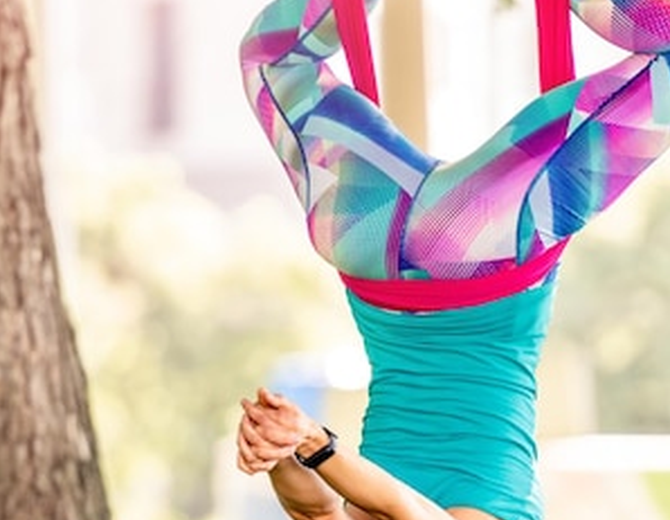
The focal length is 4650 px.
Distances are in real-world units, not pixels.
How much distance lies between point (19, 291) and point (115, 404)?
54740 millimetres

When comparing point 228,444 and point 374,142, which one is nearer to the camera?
point 374,142

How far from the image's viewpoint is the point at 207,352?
68860 mm

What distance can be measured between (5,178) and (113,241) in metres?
55.7

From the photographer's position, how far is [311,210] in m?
10.6

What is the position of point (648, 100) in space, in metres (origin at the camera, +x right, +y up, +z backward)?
(0.70, 0.36, -10.39)

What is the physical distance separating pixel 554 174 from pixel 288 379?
23132 mm

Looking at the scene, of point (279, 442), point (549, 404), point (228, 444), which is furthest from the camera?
point (228, 444)

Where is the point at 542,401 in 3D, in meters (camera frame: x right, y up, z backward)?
(1.53, -1.04, -34.11)

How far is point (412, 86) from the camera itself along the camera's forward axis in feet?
67.8

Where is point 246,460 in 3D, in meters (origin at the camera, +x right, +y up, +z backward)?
(-0.17, -0.39, -8.98)

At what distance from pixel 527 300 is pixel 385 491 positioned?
1106 mm

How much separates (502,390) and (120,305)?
57.1m

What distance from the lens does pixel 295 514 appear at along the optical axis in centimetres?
982

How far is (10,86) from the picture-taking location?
13092 millimetres

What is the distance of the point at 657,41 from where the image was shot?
10.6 m

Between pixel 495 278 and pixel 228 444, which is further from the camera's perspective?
pixel 228 444

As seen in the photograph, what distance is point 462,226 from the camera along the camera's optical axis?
10144mm

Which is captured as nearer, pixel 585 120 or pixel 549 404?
pixel 585 120

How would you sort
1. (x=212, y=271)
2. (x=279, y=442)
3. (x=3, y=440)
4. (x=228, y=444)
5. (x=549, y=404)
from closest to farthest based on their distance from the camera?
1. (x=279, y=442)
2. (x=3, y=440)
3. (x=549, y=404)
4. (x=228, y=444)
5. (x=212, y=271)

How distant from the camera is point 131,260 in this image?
69.1 metres

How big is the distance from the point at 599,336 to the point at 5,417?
57101 millimetres

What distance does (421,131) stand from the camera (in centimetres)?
1996
